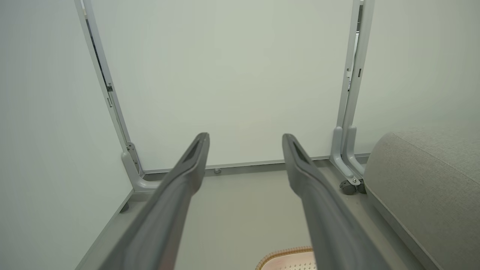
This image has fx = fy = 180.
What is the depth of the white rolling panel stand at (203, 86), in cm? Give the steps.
Real size ≈ 94.2 cm
Opposite edges: (112, 86), (341, 86)
Size in the image = 341 − 112 = 229 px
Distance = focal length × real size / size in the image = 180 × 94.2 / 229 = 74.0 cm
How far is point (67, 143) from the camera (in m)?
0.473
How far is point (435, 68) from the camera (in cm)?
76.4
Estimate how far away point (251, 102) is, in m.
0.782
